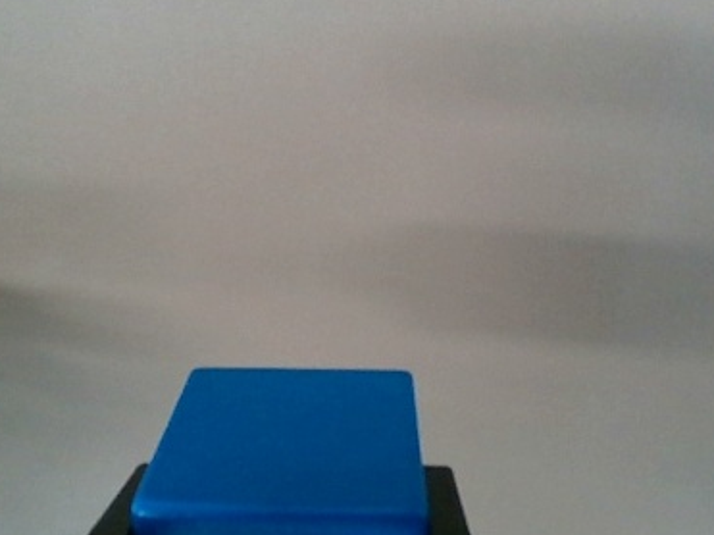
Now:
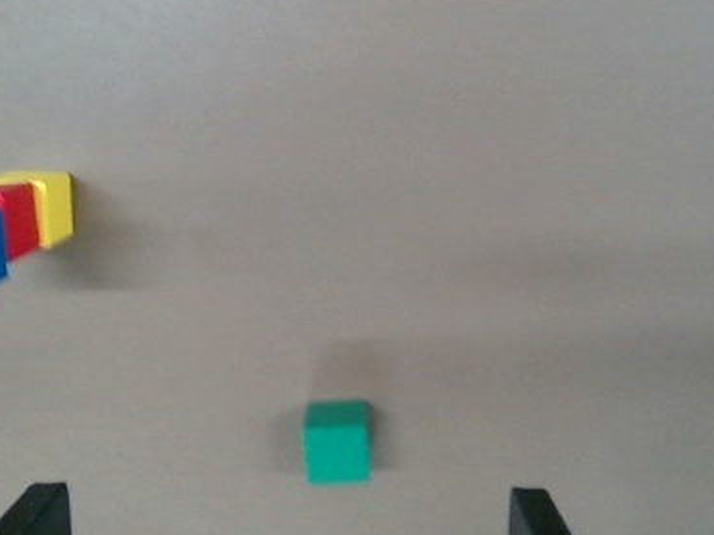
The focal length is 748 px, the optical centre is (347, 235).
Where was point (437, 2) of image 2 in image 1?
[469, 102]
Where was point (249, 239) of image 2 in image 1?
[162, 382]
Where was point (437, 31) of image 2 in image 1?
[463, 145]
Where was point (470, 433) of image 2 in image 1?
out of view
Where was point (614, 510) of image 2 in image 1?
out of view
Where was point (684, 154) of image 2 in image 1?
out of view
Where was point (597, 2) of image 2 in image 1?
out of view
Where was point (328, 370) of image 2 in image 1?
out of view
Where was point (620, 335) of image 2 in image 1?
out of view
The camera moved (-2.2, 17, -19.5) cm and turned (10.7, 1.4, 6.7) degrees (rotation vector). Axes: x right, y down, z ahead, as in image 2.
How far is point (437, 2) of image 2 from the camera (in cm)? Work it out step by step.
In image 1: (469, 102)
Lens distortion: small
With the camera's turn undone = (469, 102) rotated by (-10.7, -1.4, -6.7) degrees = (440, 231)
Shift in y = 231 − 2 = 229 px
Pixels from centre = 231 − 235 = -4 px
Depth = (focal length × move down − pixels from centre × move ahead) ÷ shift = (748 × 17 − (-4) × (-19.5)) ÷ 229 = (12716 − 78) ÷ 229 = 12638 ÷ 229 = 55.2 cm
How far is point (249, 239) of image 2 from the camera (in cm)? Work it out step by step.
In image 1: (162, 382)
Lens distortion: small
With the camera's turn undone = (162, 382) rotated by (-10.7, -1.4, -6.7) degrees = (159, 559)
Shift in y = 559 − 239 = 320 px
Pixels from centre = 559 − 235 = 324 px
Depth = (focal length × move down − pixels from centre × move ahead) ÷ shift = (748 × 17 − 324 × (-19.5)) ÷ 320 = (12716 − (-6318)) ÷ 320 = 19034 ÷ 320 = 59.5 cm
